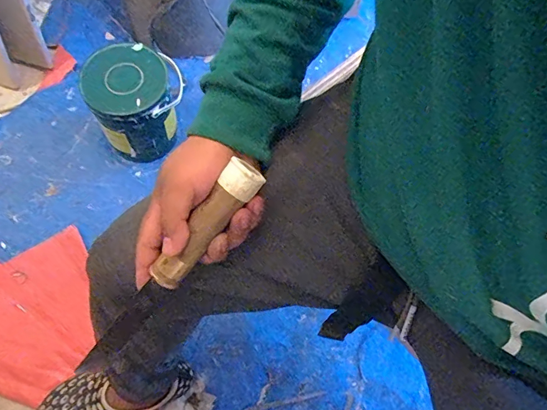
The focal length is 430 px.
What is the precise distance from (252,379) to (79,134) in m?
0.681

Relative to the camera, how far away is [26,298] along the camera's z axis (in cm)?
87.3

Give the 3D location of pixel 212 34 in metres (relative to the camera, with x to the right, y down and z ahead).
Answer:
(-0.150, -0.415, 1.044)

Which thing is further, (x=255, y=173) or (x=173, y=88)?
(x=173, y=88)

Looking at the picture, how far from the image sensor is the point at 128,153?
96.2 cm

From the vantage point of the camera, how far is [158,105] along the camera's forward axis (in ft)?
2.739

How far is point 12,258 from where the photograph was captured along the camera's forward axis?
89.0 centimetres

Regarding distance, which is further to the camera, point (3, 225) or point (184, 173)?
point (3, 225)

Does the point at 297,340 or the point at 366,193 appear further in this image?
the point at 297,340

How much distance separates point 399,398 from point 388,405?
0.026 metres

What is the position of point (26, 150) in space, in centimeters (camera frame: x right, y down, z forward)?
(-57.5, -12.7, 97.6)

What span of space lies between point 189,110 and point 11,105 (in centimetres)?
42.7

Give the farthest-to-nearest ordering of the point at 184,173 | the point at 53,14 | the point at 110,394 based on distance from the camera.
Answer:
the point at 53,14
the point at 110,394
the point at 184,173

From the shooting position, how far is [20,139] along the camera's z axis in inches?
38.69

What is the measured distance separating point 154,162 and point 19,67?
0.440m

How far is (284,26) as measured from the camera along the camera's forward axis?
36.7 cm

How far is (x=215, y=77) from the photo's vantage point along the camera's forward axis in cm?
36.3

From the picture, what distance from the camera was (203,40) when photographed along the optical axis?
105.0cm

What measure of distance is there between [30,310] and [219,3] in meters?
0.754

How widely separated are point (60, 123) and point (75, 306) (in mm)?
437

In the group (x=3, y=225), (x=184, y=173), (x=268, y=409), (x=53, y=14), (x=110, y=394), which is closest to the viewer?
(x=184, y=173)

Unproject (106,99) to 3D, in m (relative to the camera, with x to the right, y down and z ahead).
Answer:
(-0.324, -0.203, 0.819)

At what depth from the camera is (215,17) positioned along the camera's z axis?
91.8cm
